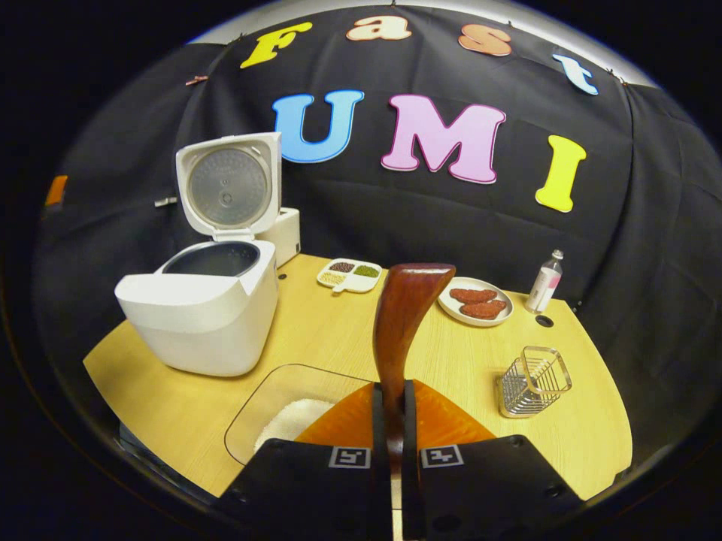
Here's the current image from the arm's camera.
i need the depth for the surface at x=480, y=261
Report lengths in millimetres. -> The camera is 760 millimetres from the surface at x=480, y=261.
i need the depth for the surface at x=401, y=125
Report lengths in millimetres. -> The camera is 619 millimetres from the surface at x=401, y=125.
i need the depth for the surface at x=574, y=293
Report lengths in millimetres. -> The camera is 706 millimetres from the surface at x=574, y=293.
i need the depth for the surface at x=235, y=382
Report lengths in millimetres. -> The camera is 304 millimetres from the surface at x=235, y=382.
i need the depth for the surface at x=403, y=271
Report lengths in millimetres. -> The camera is 96 millimetres from the surface at x=403, y=271.
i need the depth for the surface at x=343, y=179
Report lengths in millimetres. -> The camera is 746 millimetres from the surface at x=343, y=179.
